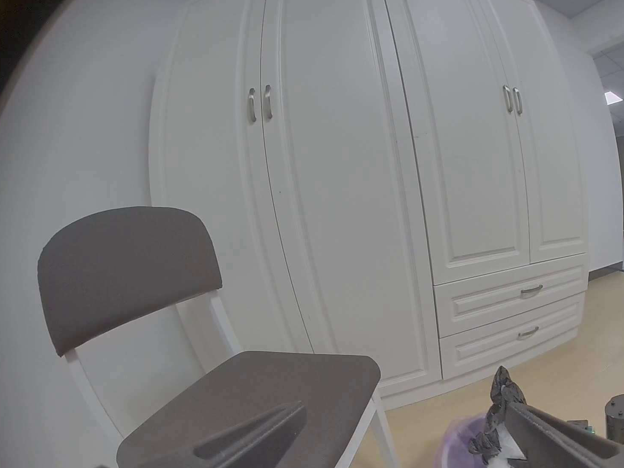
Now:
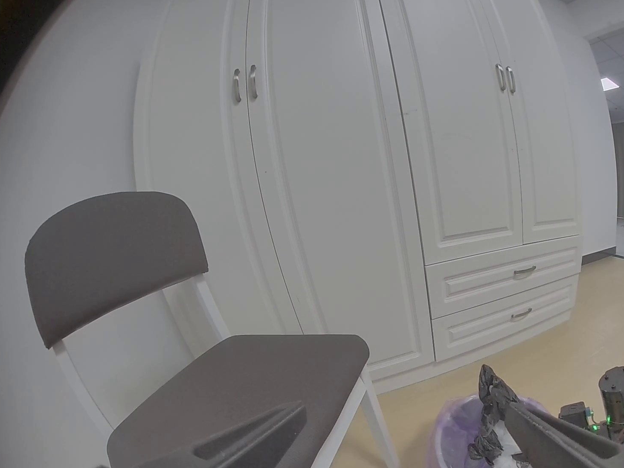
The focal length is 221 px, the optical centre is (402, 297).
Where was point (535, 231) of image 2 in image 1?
[542, 251]
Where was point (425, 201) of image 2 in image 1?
[434, 223]
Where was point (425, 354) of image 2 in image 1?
[433, 372]
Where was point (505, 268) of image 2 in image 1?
[512, 287]
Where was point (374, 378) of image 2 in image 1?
[383, 395]
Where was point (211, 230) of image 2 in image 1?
[225, 246]
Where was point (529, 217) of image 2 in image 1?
[536, 237]
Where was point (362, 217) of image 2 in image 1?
[373, 238]
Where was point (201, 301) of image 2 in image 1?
[214, 317]
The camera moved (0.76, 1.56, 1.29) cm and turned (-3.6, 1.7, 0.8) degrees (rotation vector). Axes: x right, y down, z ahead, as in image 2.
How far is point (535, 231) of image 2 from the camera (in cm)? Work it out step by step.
In image 1: (542, 251)
Lens distortion: too large to triangulate
Depth ≈ 73.7 cm
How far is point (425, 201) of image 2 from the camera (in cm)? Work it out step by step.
In image 1: (434, 223)
Lens distortion: small
Without the rotation = (434, 223) rotated by (3.6, -1.7, -0.8) degrees = (427, 207)
Disparity in y = 207 − 201 = 6 px, too small to triangulate
Depth ≈ 59.4 cm
